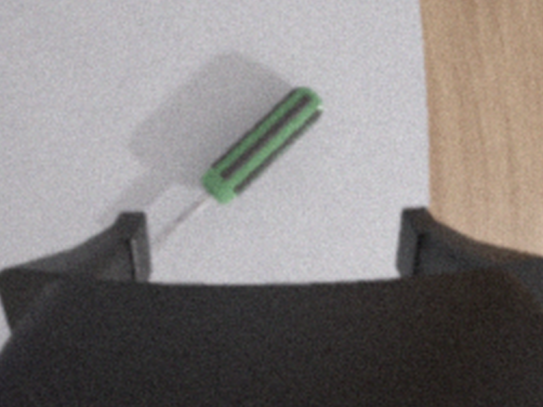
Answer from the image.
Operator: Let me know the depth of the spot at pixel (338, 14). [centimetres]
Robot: Approximately 26 centimeters
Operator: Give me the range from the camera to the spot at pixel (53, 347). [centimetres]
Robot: Approximately 6 centimeters
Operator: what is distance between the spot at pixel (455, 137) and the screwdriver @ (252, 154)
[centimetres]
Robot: Approximately 15 centimeters
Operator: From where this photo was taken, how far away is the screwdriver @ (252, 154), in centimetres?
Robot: Approximately 24 centimeters
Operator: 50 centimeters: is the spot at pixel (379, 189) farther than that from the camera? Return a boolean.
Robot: False
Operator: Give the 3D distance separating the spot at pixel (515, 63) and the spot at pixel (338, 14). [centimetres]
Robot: Approximately 15 centimeters
